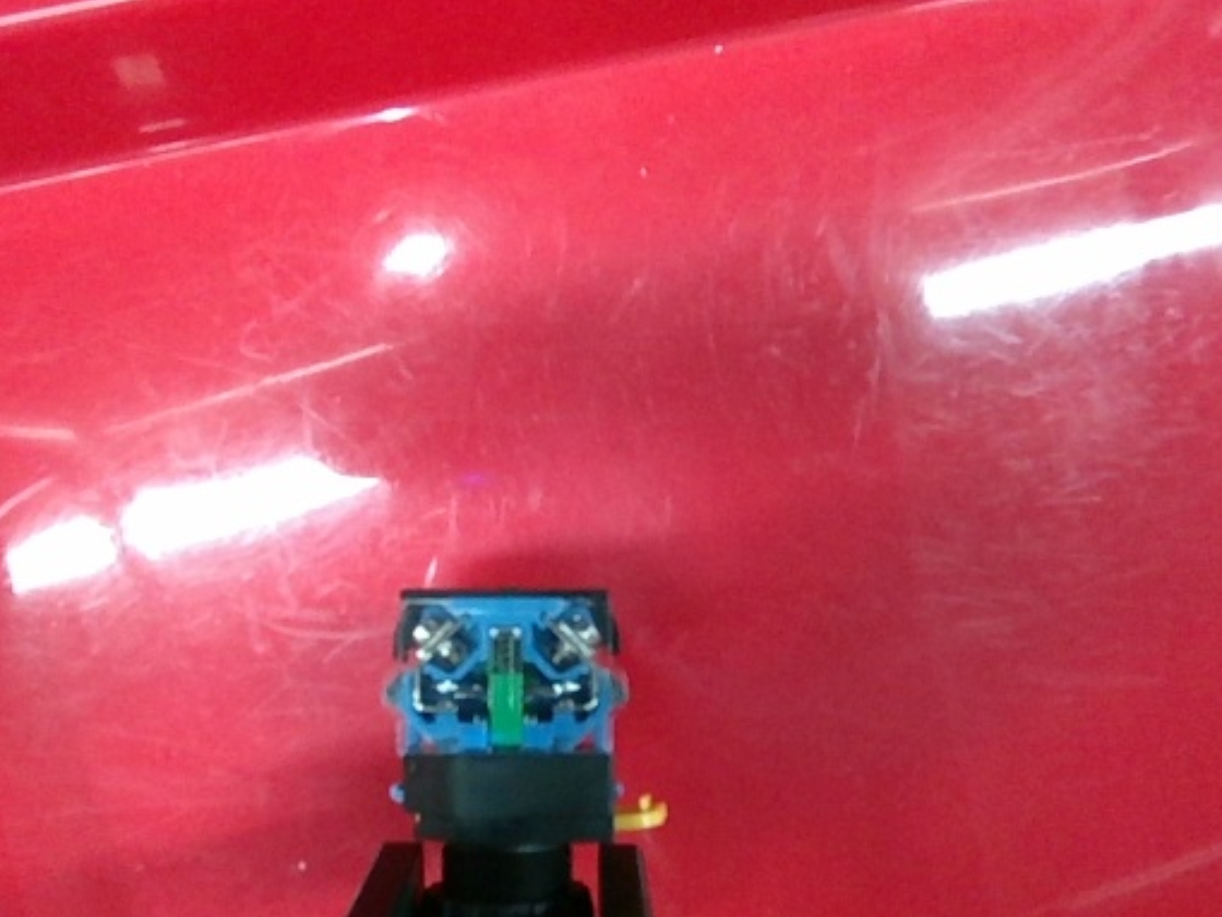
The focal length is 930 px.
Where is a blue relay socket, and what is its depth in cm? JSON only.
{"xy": [502, 675], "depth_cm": 13.6}
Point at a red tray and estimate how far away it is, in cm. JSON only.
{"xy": [877, 339], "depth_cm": 17.8}
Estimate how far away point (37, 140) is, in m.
0.16
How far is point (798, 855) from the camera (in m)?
0.19
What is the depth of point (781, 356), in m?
0.18
